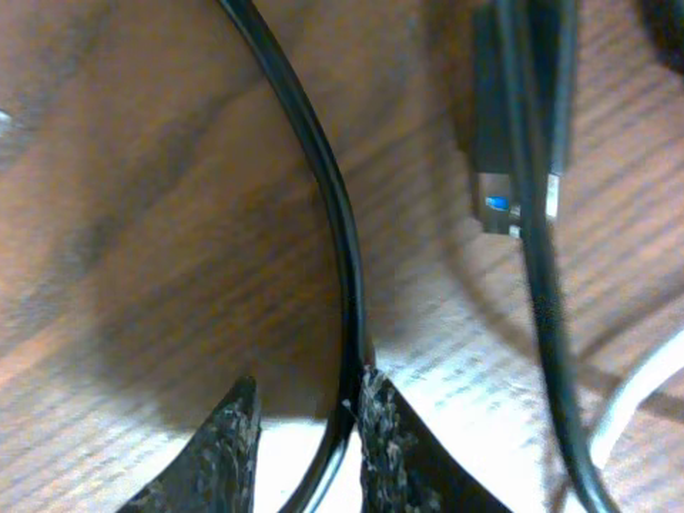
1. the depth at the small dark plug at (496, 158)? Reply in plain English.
Seen from the camera, the small dark plug at (496, 158) lies at a depth of 8.5 cm.
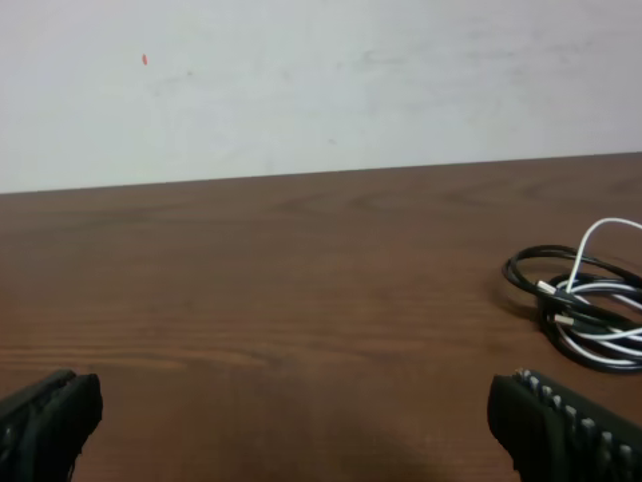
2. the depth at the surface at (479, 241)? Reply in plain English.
Seen from the camera, the surface at (479, 241) lies at a depth of 44.5 cm.
